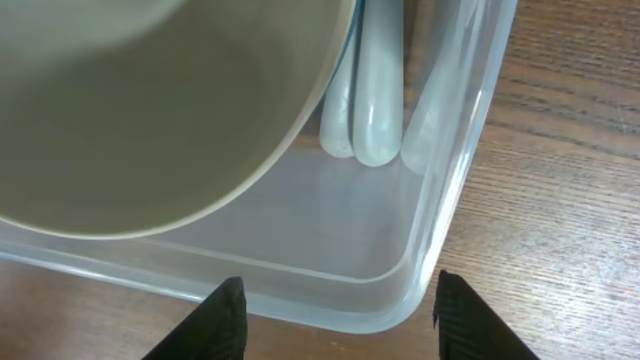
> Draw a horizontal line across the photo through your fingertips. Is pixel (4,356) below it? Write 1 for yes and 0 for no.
1.
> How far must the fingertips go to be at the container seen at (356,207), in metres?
approx 0.126 m
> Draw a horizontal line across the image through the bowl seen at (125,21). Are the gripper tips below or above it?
In the image, the gripper tips are below the bowl seen at (125,21).
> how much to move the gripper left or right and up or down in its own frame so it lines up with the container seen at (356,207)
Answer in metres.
The gripper should go 0.012 m to the right and 0.051 m down.
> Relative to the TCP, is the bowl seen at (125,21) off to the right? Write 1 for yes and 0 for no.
0
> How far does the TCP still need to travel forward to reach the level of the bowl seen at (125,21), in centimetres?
Close to 11.4 cm.
